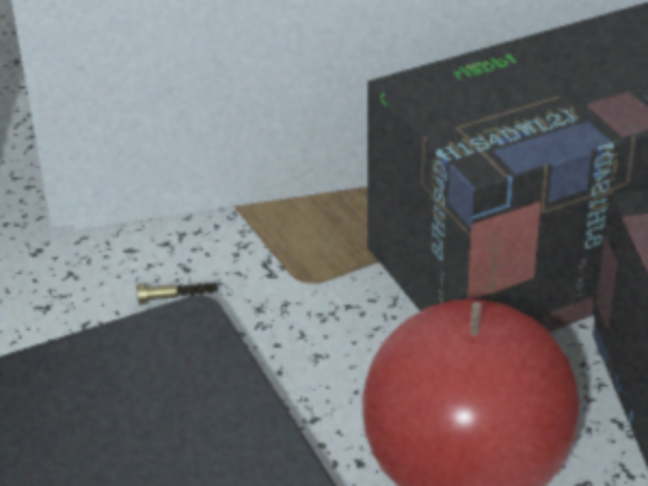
<question>Depth to the box at [554, 150], please.
a. 80 centimetres b. 25 centimetres c. 145 centimetres d. 45 centimetres</question>
<answer>d. 45 centimetres</answer>
<question>How far does the camera sit from the surface at [482, 417]?
a. 39 centimetres b. 22 centimetres</question>
<answer>a. 39 centimetres</answer>
<question>Find the distance between the surface at [400, 93] and the camera.
a. 30 centimetres b. 74 centimetres c. 47 centimetres d. 115 centimetres</question>
<answer>c. 47 centimetres</answer>
<question>The surface at [85, 307] is how far from the camera?
a. 51 centimetres b. 78 centimetres</question>
<answer>a. 51 centimetres</answer>
<question>Which has the larger distance to the camera, the surface at [433, 480] or the surface at [18, 78]?
a. the surface at [433, 480] b. the surface at [18, 78]</question>
<answer>b. the surface at [18, 78]</answer>
